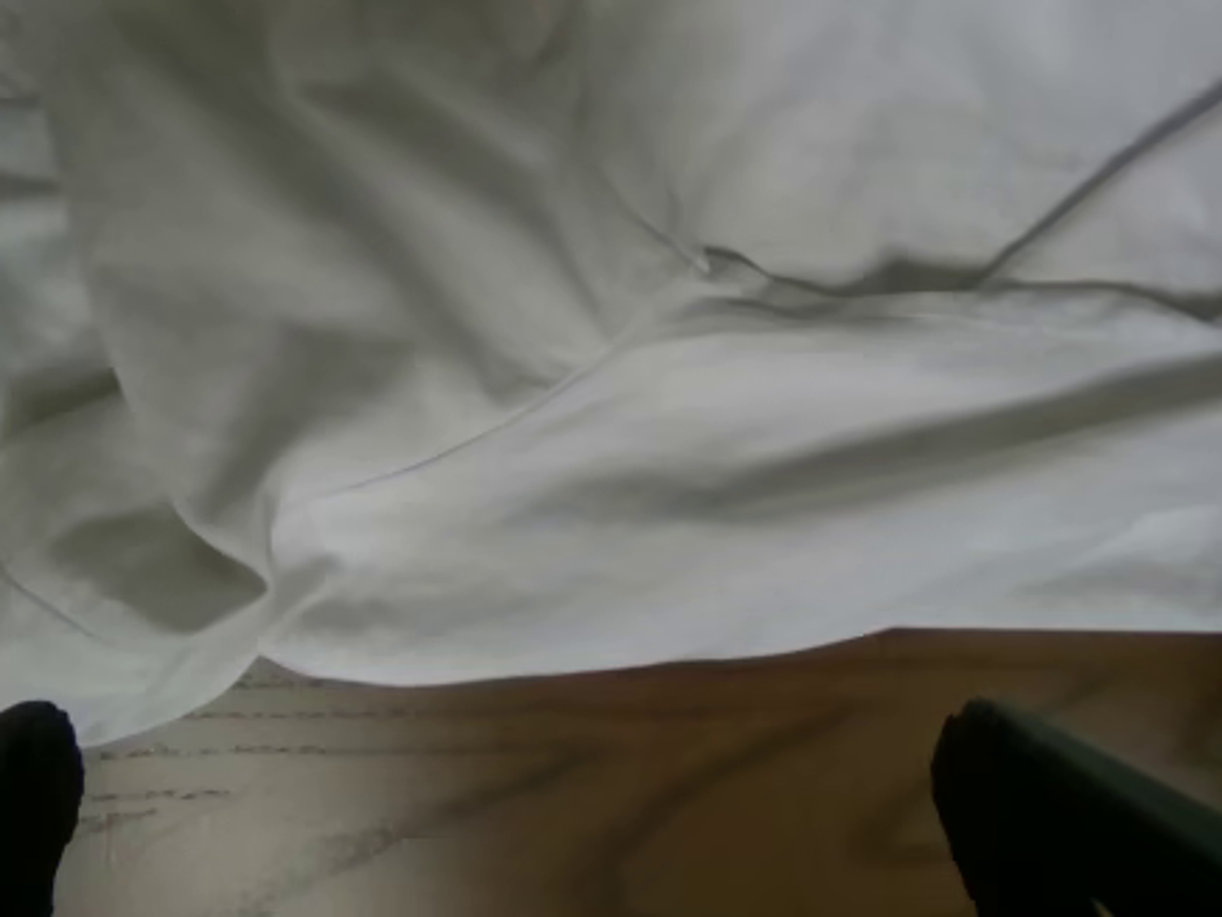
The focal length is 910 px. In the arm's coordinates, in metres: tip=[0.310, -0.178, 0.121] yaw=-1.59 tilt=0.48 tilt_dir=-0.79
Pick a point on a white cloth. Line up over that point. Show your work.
White cloth: at (371, 298)
Spot straight below the gripper: (330, 514)
Gap right in the picture ~ 0.009 m
Gap up in the picture ~ 0.048 m
Picture right, in the arm's axes = (cos(yaw), sin(yaw)) = (cos(-1.59), sin(-1.59)) = (-0.019, -1.000)
Picture up, in the arm's axes = (-sin(yaw), cos(yaw)) = (1.000, -0.019)
Move = gap right * picture right + gap up * picture up = 0.009 * (-0.019, -1.000) + 0.048 * (1.000, -0.019) = (0.048, -0.010) m
New position = tip + move = (0.310, -0.178) + (0.048, -0.010) = (0.358, -0.188) m
Length of the move = sqrt(0.048**2 + (-0.010)**2) = 0.049 m
Already lined up (within 0.02 m)? 0.049 >= 0.02, so no
